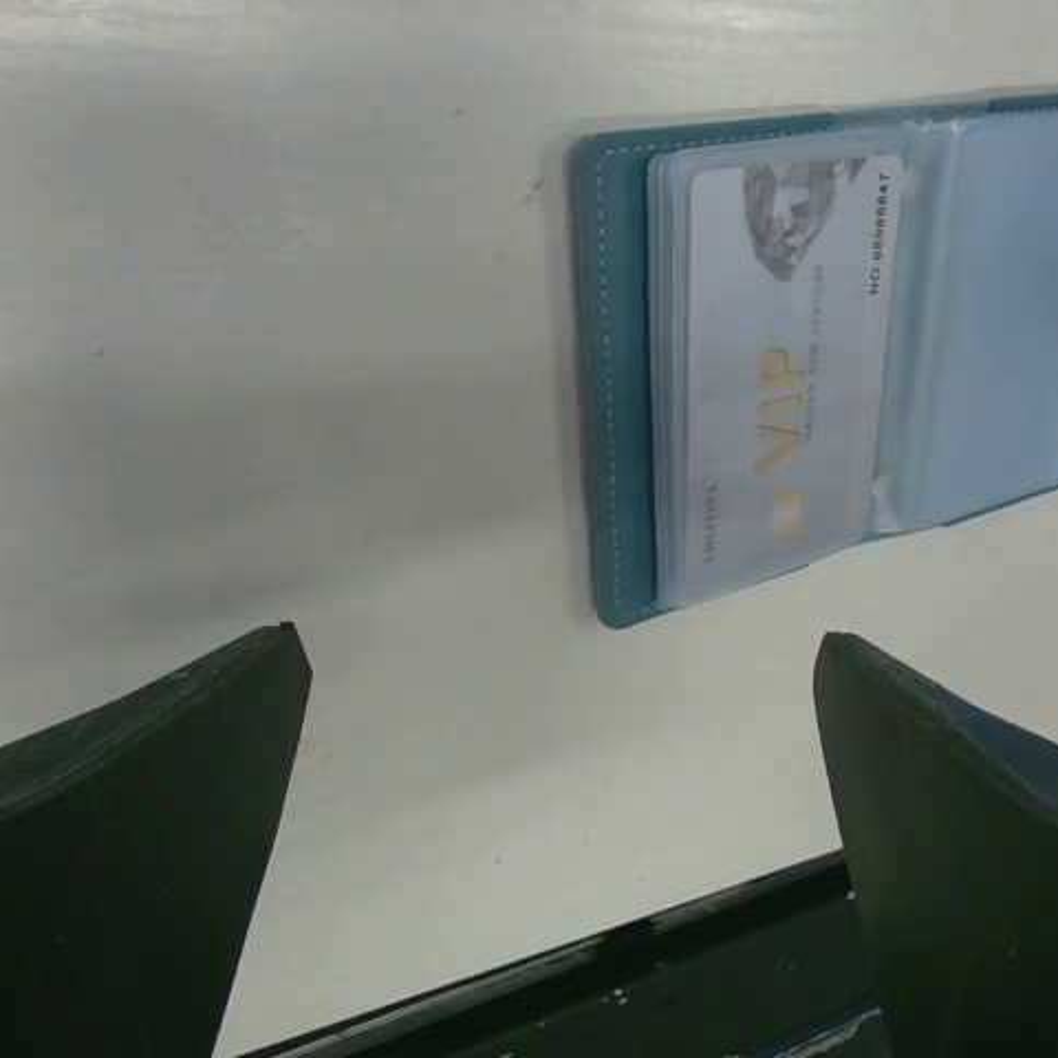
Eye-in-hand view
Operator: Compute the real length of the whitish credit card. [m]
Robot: The span of the whitish credit card along its longest direction is 0.089 m.
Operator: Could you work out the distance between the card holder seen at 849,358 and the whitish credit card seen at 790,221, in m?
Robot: Measured point to point, the card holder seen at 849,358 and the whitish credit card seen at 790,221 are 0.036 m apart.
